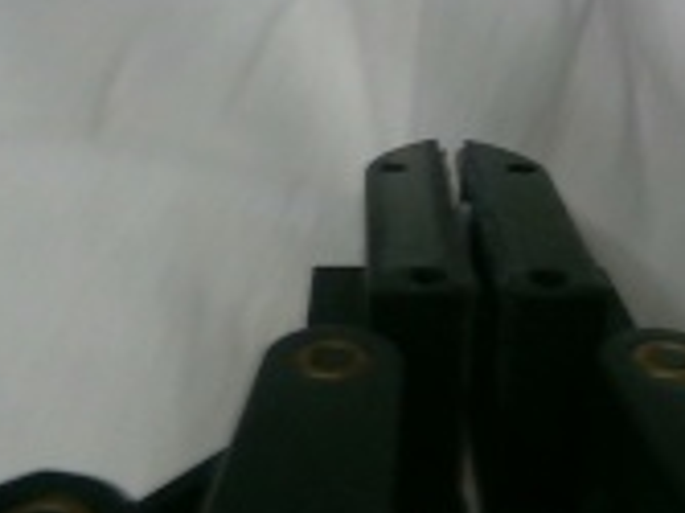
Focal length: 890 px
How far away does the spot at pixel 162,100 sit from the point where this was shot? ~0.177m
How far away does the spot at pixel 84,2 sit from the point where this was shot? ~0.184m
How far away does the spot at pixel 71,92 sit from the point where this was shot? ~0.179m
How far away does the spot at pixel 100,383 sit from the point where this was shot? ~0.151m
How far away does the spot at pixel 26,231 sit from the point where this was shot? ~0.169m
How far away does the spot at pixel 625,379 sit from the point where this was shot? ~0.072m
